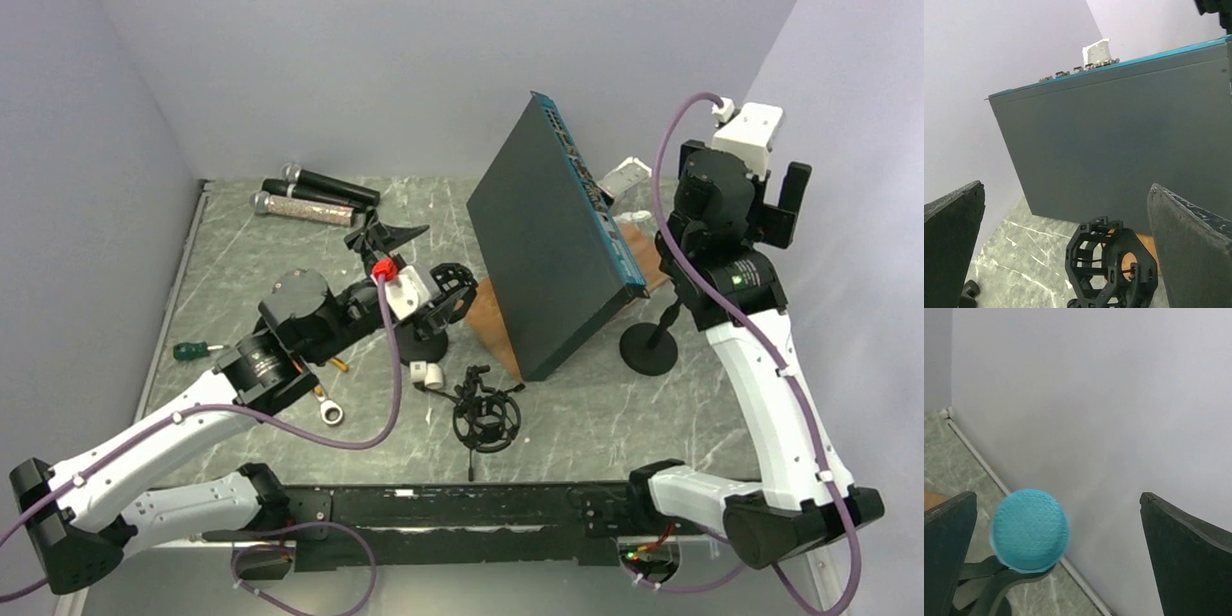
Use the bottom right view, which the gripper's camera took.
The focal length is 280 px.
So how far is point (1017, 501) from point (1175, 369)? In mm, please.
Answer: They're about 236 mm apart.
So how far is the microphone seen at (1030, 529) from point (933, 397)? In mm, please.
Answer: They're about 621 mm apart.
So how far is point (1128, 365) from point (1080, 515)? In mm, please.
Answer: They're about 297 mm apart.
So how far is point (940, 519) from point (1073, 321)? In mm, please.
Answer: They're about 328 mm apart.
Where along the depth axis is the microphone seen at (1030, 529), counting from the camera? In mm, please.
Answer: I'd estimate 148 mm.
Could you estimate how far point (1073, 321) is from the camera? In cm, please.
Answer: It's roughly 36 cm from the lens.
